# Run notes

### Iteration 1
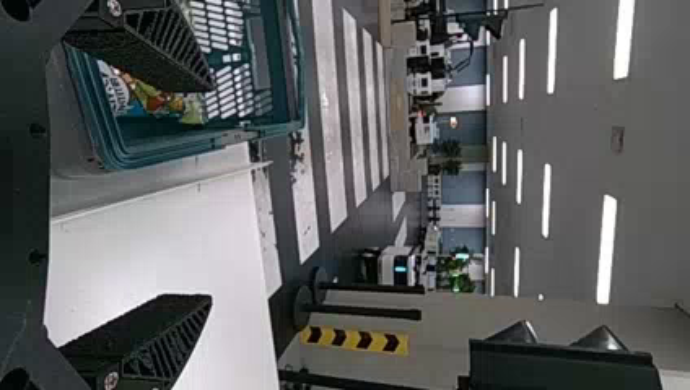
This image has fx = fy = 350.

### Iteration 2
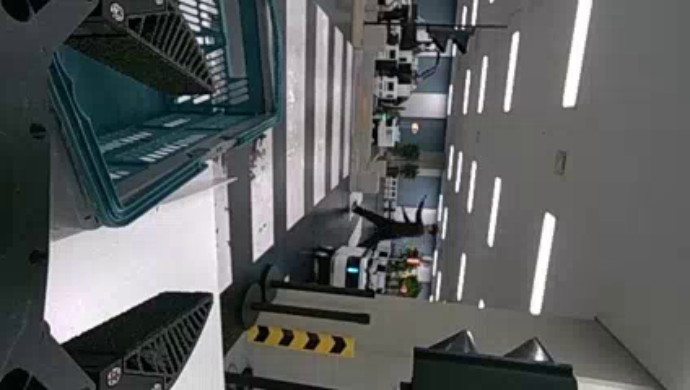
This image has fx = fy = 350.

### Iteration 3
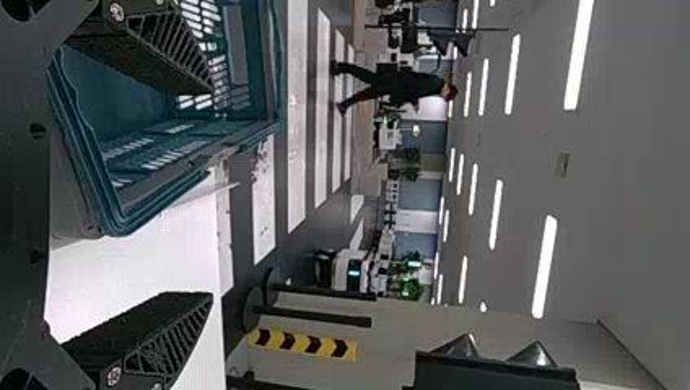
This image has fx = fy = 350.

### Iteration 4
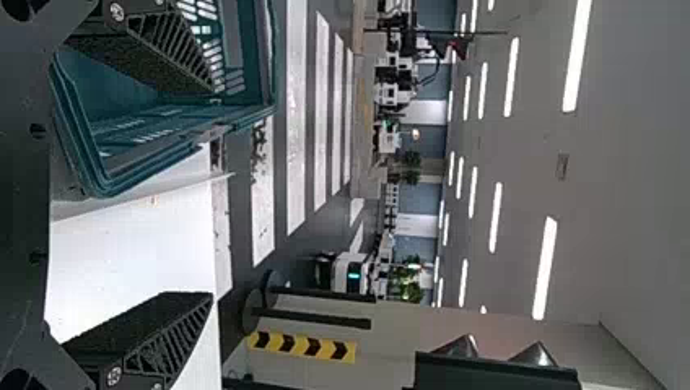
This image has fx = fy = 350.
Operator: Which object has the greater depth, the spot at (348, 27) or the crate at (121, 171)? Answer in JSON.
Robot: {"value": "spot at (348, 27)"}
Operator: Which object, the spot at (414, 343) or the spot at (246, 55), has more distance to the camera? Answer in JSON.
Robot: {"value": "spot at (414, 343)"}
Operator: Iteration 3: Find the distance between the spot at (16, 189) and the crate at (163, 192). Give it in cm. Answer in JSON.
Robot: {"value_cm": 13}
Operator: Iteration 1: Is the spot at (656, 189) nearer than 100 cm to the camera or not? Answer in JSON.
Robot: {"value": false}
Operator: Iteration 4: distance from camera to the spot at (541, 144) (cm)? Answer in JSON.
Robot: {"value_cm": 436}
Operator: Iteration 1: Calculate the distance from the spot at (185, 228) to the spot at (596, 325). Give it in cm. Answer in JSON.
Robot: {"value_cm": 289}
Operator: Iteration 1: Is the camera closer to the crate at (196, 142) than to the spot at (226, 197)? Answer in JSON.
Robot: {"value": true}
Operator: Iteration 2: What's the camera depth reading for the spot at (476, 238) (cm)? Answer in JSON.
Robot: {"value_cm": 749}
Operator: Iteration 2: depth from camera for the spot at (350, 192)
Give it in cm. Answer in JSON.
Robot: {"value_cm": 688}
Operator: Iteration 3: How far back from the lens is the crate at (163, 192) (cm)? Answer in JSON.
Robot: {"value_cm": 25}
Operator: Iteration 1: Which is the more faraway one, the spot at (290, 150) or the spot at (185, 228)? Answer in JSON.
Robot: {"value": "spot at (290, 150)"}
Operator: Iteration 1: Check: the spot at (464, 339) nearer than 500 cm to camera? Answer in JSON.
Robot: {"value": true}
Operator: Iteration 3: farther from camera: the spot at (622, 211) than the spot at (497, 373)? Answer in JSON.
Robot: {"value": true}
